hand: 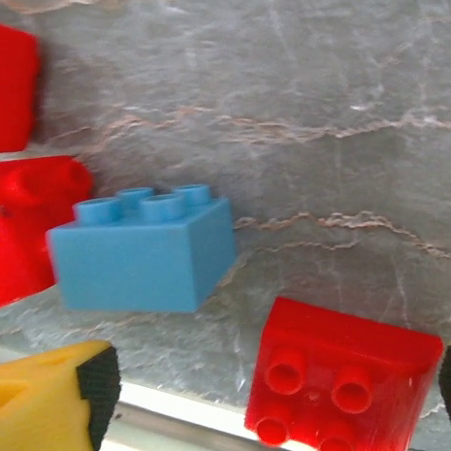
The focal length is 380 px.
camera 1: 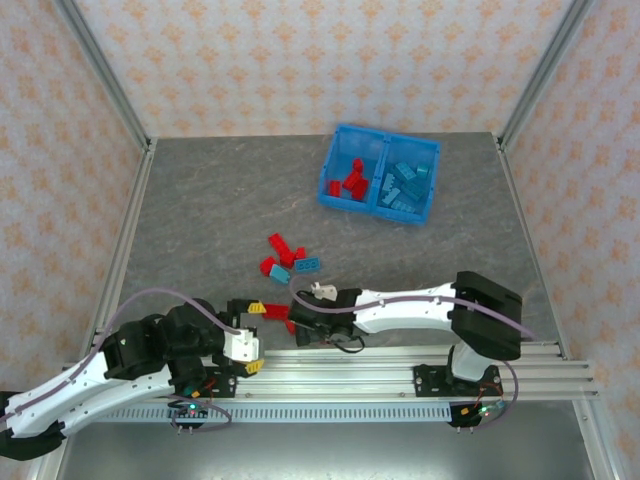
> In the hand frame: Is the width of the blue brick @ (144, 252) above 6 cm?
No
